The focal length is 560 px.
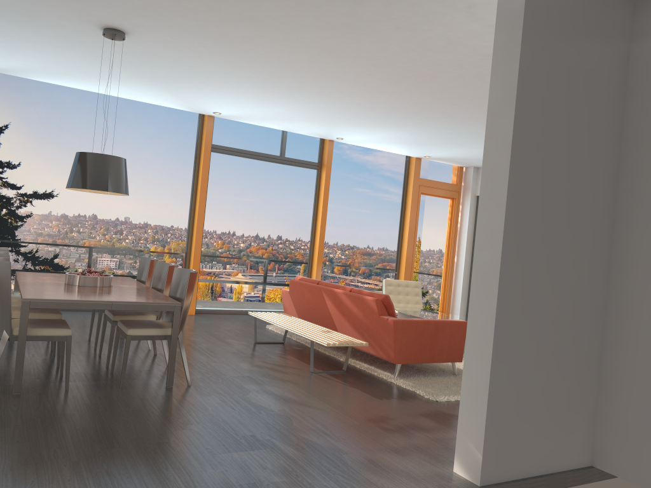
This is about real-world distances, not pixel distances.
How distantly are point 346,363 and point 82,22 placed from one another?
13.8 feet

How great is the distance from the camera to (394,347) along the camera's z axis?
561 cm

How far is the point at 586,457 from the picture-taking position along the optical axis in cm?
376

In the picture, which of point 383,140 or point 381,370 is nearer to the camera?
point 381,370

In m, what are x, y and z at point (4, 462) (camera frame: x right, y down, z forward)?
(-1.70, 1.19, 2.99)

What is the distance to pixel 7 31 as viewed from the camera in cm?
570

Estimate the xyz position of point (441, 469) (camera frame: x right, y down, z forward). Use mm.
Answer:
(716, 1422, 3481)

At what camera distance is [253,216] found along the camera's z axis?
9501mm

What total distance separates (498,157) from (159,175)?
6.45m

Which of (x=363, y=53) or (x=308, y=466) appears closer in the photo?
(x=308, y=466)

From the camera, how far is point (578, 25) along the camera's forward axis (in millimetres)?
3542

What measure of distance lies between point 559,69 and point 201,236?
6457 mm

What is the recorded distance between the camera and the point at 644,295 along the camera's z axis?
141 inches

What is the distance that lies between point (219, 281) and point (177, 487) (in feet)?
21.2

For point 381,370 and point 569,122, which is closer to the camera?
point 569,122

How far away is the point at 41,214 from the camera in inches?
312

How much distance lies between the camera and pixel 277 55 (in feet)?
18.5

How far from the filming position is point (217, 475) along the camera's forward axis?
3.08 m

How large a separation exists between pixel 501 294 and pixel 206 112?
6.50 metres

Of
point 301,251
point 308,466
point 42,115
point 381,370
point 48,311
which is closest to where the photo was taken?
point 308,466

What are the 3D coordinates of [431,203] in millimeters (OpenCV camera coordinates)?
(2136, -724, 11308)

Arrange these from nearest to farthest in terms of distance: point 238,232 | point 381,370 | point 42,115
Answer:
1. point 381,370
2. point 42,115
3. point 238,232

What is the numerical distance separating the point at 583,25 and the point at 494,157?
107 cm
